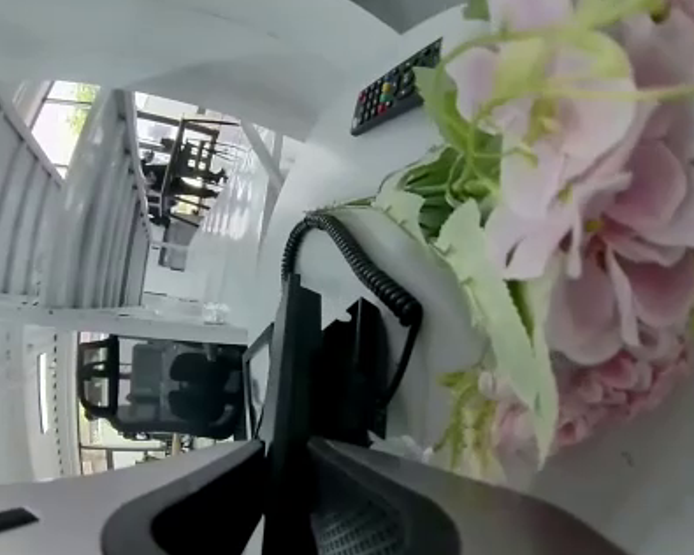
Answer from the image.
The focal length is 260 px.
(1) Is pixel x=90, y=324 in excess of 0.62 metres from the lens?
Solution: No.
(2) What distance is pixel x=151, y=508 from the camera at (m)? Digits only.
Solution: 0.037
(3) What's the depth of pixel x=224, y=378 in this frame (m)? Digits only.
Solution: 1.002
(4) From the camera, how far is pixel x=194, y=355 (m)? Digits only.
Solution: 0.946
